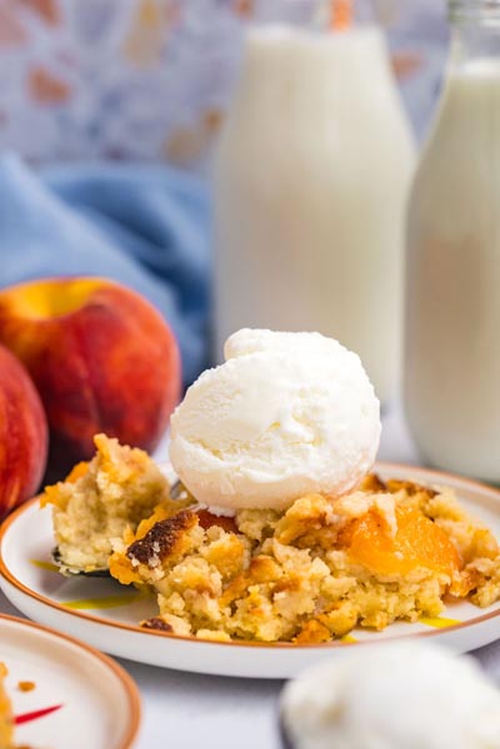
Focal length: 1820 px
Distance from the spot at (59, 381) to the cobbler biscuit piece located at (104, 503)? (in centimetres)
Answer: Looks like 13.2 centimetres.
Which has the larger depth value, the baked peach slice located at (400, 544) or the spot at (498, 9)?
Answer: The spot at (498, 9) is further away.
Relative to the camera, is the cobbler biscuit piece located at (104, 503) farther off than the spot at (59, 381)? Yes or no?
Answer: No
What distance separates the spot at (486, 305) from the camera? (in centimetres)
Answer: Roughly 63.9 centimetres.
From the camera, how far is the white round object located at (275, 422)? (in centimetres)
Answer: The camera is 50.2 centimetres from the white round object located at (275, 422).
